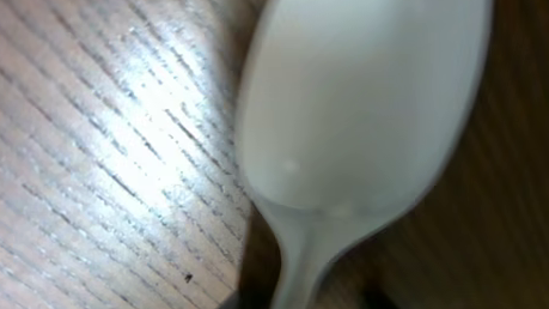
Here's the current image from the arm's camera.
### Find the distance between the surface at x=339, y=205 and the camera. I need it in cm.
About 7.3 cm

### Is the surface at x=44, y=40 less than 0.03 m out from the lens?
No

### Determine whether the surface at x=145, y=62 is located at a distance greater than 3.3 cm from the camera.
Yes

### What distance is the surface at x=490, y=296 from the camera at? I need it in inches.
About 3.4 in

